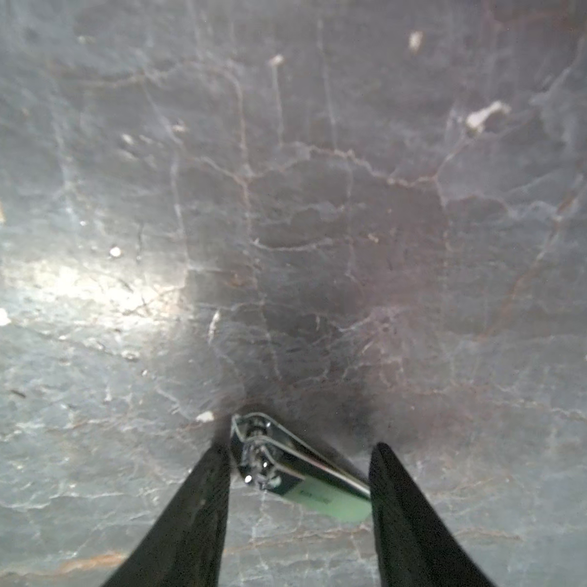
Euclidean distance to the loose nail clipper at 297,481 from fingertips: 0.3 cm
